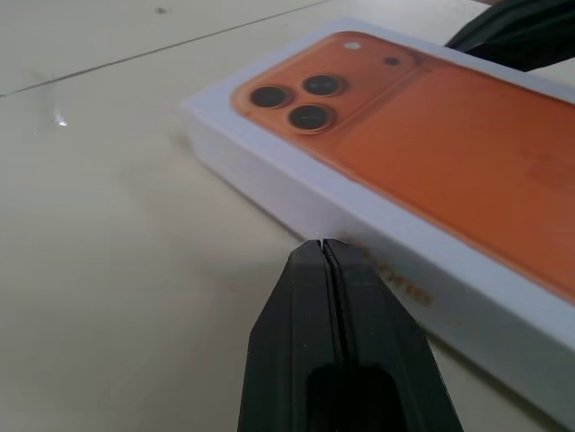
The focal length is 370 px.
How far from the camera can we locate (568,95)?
0.12 meters

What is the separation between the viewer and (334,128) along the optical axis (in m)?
0.11

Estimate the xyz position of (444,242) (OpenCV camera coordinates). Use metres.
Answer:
(0.036, 0.006, 0.083)

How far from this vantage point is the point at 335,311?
0.07 m

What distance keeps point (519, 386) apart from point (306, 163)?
0.252ft

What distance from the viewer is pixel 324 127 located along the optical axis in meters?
0.11

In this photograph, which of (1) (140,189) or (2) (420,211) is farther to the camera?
(1) (140,189)

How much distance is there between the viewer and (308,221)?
10.6 cm

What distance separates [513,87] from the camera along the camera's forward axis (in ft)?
0.42

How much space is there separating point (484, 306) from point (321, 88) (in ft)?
0.29

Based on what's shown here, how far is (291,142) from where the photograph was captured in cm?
10.8

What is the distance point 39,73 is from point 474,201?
0.22 meters

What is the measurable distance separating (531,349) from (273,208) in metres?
0.08

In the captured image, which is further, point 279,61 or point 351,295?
point 279,61

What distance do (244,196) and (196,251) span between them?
0.03 metres

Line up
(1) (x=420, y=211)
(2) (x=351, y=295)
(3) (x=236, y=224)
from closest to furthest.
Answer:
(2) (x=351, y=295) → (1) (x=420, y=211) → (3) (x=236, y=224)

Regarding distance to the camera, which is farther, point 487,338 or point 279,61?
point 279,61

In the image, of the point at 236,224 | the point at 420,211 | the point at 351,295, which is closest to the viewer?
the point at 351,295

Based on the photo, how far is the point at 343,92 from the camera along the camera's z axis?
0.13 m

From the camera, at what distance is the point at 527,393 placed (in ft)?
0.28

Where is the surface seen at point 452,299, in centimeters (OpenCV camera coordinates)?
(3.8, 1.9, 8.3)

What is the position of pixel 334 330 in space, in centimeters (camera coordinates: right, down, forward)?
(0.8, 2.0, 6.2)

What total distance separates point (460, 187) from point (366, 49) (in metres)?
0.08
